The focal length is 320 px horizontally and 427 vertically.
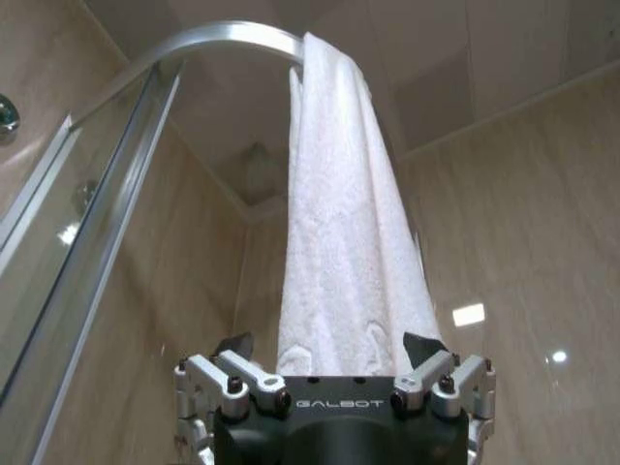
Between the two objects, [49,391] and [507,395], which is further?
[507,395]

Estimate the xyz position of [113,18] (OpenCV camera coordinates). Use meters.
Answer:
(-0.683, -0.565, 1.082)

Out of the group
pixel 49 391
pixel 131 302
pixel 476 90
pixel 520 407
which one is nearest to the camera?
pixel 49 391

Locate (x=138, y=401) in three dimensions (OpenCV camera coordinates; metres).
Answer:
(-0.553, 0.394, 0.996)

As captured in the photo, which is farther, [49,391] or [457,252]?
[457,252]

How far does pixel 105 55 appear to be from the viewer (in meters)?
1.118

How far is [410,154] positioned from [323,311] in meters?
1.136

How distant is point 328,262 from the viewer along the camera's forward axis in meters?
0.459

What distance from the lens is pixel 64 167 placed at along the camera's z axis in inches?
35.42

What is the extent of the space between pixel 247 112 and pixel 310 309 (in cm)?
101.1

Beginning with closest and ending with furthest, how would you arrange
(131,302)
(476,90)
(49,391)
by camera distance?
1. (49,391)
2. (131,302)
3. (476,90)

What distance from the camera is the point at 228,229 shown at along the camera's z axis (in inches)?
61.79

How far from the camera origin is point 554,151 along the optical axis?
1119 mm

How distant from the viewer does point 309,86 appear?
662 millimetres

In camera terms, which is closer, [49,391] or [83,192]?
[49,391]

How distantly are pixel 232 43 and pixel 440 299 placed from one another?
881 mm

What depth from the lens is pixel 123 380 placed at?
3.181 ft

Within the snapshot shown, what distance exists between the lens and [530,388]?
2.840ft

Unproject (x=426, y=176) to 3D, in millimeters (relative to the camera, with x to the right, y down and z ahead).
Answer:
(490, -192, 1335)

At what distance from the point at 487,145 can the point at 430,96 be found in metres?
0.279

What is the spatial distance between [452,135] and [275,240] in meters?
0.880

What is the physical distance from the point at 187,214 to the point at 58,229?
520 mm

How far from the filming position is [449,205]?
1226 millimetres
